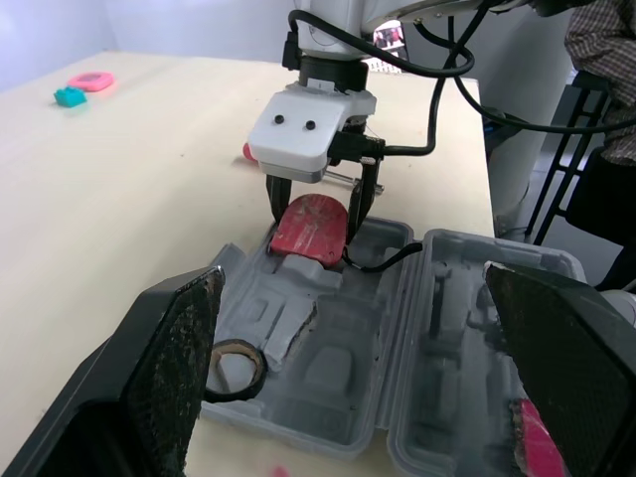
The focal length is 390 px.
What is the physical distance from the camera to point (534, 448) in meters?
0.19

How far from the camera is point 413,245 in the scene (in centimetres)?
29.9

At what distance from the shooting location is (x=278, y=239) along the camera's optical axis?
31.2 cm

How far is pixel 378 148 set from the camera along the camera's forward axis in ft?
0.84

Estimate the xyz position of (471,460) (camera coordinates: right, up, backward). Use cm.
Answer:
(7.4, -10.9, -19.1)

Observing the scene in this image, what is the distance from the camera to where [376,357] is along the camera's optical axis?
236mm

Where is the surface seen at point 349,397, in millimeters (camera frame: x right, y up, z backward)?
(16, -90, -222)

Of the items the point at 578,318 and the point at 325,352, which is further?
the point at 325,352

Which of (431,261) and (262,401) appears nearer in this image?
(262,401)

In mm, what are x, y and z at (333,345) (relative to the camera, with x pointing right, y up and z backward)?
(8, -68, -250)

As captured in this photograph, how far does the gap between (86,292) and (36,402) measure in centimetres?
9.0

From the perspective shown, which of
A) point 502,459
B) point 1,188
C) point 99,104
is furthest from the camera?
point 99,104

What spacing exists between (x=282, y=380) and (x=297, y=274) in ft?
0.28

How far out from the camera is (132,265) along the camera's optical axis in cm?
32.7

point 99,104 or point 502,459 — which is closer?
point 502,459

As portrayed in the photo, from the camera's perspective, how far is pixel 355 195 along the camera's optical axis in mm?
298

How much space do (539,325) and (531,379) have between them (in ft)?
0.04

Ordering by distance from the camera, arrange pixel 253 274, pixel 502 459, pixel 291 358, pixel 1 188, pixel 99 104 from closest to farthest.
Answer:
pixel 502 459 → pixel 291 358 → pixel 253 274 → pixel 1 188 → pixel 99 104

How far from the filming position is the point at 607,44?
0.84 meters

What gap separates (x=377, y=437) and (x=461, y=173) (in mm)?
306

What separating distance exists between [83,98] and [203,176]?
1.103ft

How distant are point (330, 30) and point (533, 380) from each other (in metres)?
0.22

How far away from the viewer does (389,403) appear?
208mm
